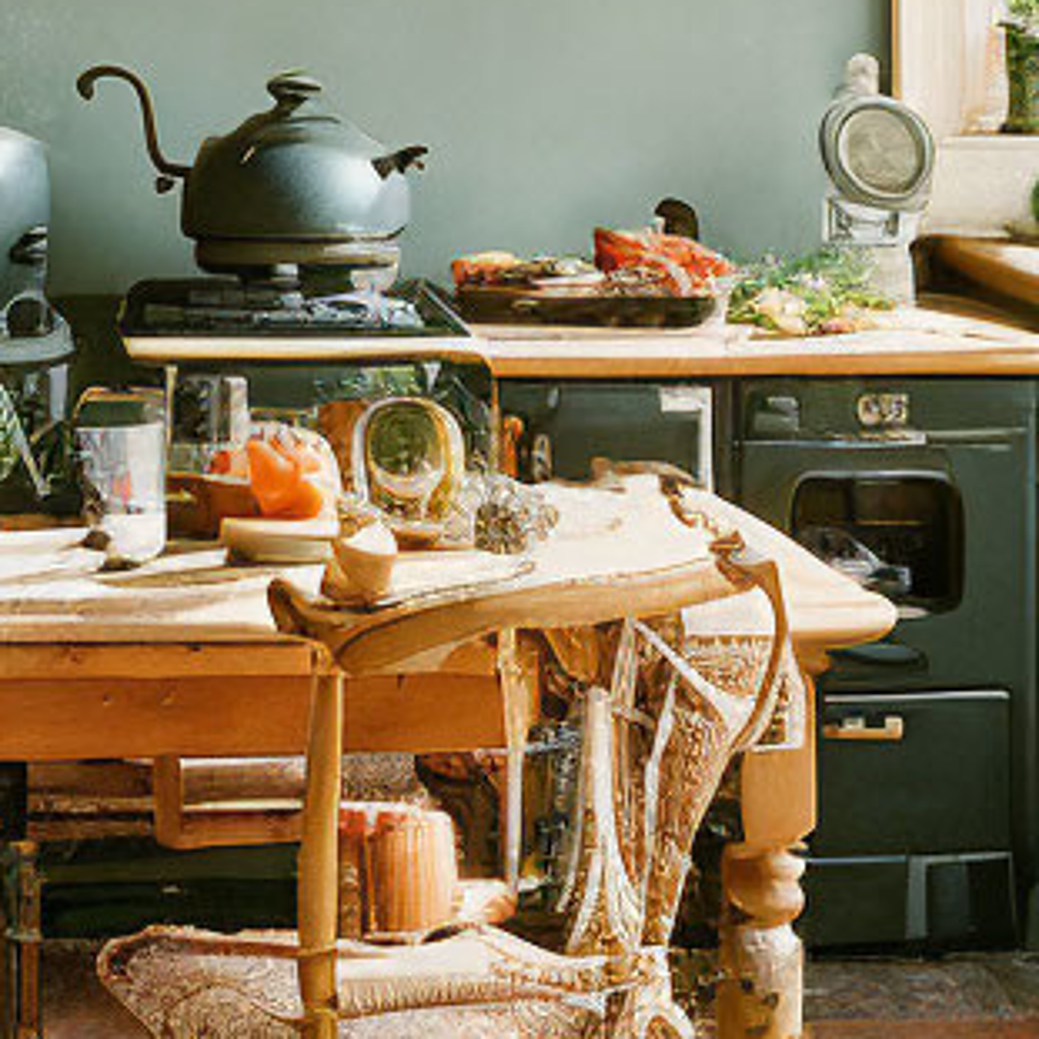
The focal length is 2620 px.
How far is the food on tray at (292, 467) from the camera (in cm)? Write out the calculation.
Endpoints: (246, 477), (341, 477)
Physical size ≈ 10.3 cm
Size in pixels = 341 - 246 = 95 px
Depth = focal length * physical size / size in pixels = 2620 * 10.3 / 95 = 284.1 cm
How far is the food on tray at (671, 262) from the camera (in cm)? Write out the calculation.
Endpoints: (592, 246), (731, 277)
Physical size ≈ 22.6 cm
Size in pixels = sqrt((731 - 592)^2 + (277 - 246)^2) = 142 px
Depth = focal length * physical size / size in pixels = 2620 * 22.6 / 142 = 417.0 cm
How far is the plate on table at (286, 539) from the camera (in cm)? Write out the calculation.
Endpoints: (220, 540), (333, 542)
Physical size ≈ 11.8 cm
Size in pixels = sqrt((333 - 220)^2 + (542 - 540)^2) = 113 px
Depth = focal length * physical size / size in pixels = 2620 * 11.8 / 113 = 273.6 cm
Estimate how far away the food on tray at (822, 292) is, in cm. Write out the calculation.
Endpoints: (727, 316), (875, 285)
Physical size ≈ 24.0 cm
Size in pixels = sqrt((875 - 727)^2 + (316 - 285)^2) = 151 px
Depth = focal length * physical size / size in pixels = 2620 * 24.0 / 151 = 416.4 cm
